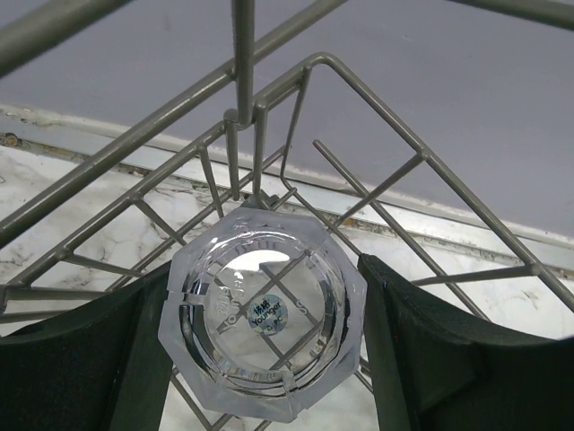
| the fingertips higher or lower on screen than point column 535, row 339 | higher |
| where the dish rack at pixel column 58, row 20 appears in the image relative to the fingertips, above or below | above |
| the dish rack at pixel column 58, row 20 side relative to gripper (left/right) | left |
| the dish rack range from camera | 1.8 inches |
